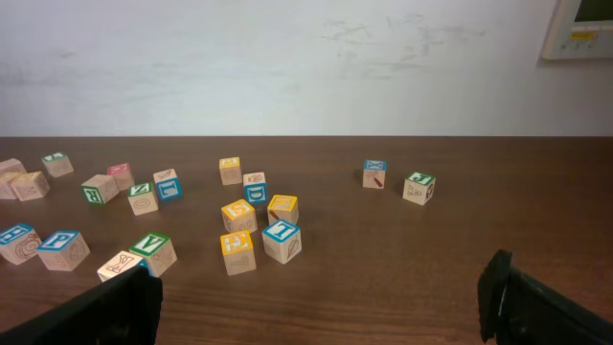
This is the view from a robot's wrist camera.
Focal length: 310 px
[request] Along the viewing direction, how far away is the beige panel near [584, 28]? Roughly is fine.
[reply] 490 mm
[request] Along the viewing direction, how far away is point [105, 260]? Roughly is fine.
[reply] 348 mm
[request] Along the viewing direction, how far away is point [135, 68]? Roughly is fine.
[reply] 599 mm
